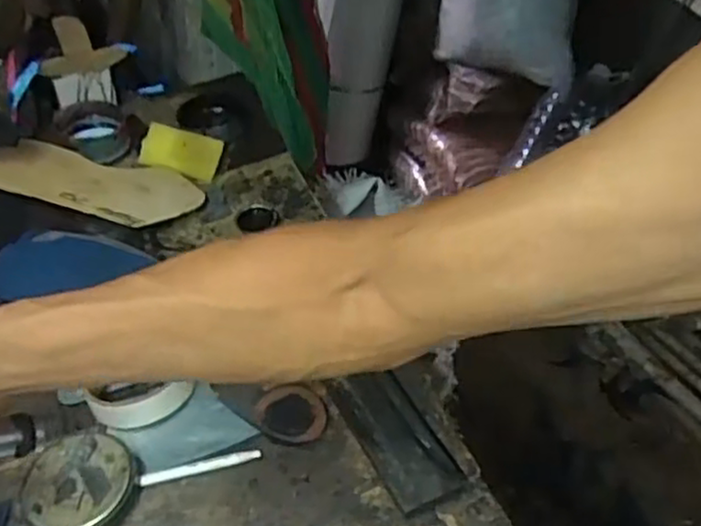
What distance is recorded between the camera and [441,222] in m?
0.30

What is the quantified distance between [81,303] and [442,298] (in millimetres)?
193

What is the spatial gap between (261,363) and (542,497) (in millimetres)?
1257

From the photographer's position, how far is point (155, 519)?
0.51 metres

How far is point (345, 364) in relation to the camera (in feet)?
1.21

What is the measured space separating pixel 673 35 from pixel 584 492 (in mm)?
1054

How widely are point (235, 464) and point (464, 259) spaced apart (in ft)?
1.02

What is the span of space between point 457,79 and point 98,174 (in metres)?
1.25

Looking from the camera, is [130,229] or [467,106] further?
[467,106]

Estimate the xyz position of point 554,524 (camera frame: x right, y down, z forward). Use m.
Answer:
(0.419, 0.537, 1.435)

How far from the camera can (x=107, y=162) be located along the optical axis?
2.600ft

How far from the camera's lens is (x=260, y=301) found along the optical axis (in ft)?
1.16

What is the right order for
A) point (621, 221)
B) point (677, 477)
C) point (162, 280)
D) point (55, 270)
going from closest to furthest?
1. point (621, 221)
2. point (162, 280)
3. point (55, 270)
4. point (677, 477)

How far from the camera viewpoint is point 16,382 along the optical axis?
39.0 cm

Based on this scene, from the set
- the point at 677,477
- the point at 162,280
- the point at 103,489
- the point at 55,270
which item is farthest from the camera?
the point at 677,477

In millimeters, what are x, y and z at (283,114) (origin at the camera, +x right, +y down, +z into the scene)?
(-75, -168, 805)

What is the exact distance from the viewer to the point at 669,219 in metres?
0.23

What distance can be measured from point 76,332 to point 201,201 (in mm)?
398

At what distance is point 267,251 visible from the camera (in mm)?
358

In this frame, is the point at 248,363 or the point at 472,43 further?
the point at 472,43

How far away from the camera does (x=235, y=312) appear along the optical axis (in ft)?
1.17

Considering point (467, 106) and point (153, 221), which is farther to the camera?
point (467, 106)

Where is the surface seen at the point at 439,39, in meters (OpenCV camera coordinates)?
(0.228, -0.569, 1.799)
